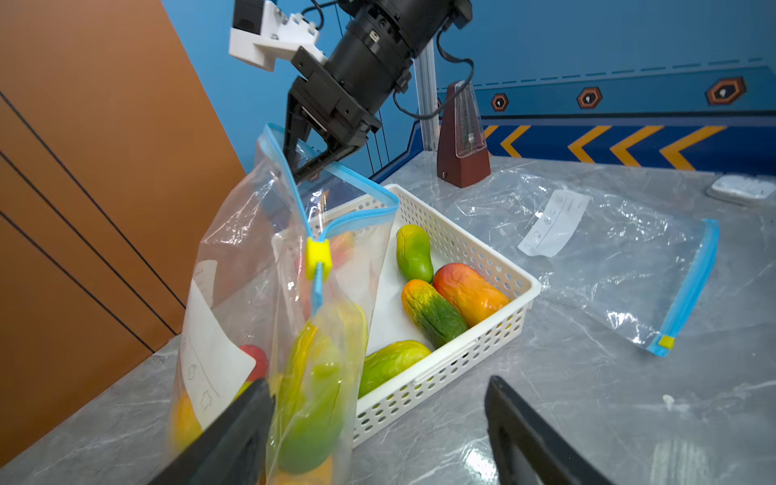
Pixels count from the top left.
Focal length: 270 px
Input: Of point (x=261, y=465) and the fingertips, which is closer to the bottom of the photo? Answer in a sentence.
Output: Point (x=261, y=465) is closer to the bottom edge than the fingertips.
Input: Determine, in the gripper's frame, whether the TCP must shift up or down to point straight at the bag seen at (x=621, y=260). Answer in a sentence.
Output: It's down in the gripper's frame.
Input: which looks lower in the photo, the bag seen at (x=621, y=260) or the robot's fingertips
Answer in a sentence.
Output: In the photo, the robot's fingertips appear lower than the bag seen at (x=621, y=260).
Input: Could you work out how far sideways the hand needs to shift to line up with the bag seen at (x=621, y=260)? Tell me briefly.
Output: Close to 33.7cm right.
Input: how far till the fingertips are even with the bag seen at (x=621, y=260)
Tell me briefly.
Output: Looks like 26.2cm.
